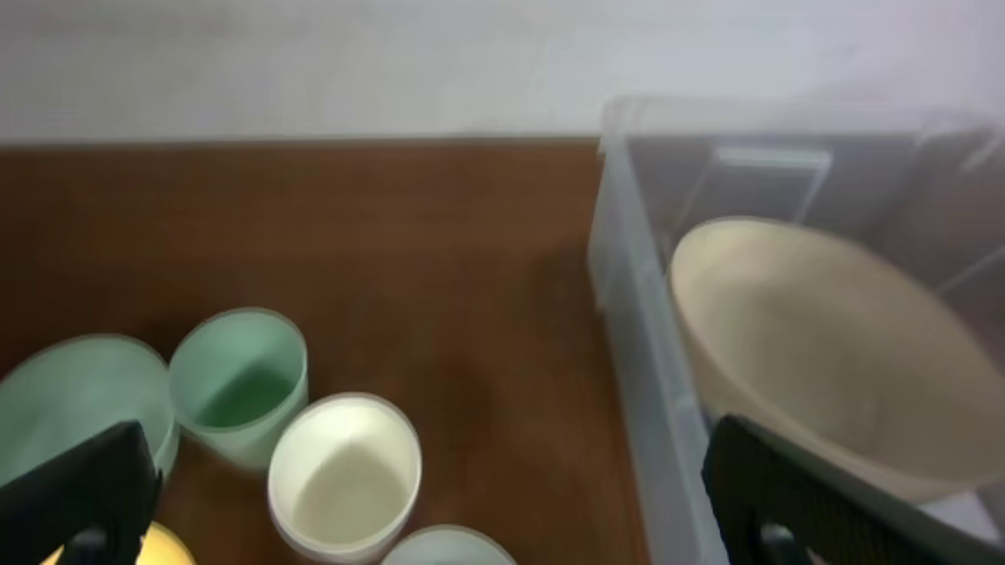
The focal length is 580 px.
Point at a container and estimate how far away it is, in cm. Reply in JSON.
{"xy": [884, 175], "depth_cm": 44.5}
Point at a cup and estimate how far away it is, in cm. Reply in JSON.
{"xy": [239, 366], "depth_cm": 37.9}
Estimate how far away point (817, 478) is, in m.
0.071
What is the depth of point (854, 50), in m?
0.527
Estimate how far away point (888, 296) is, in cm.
40.4
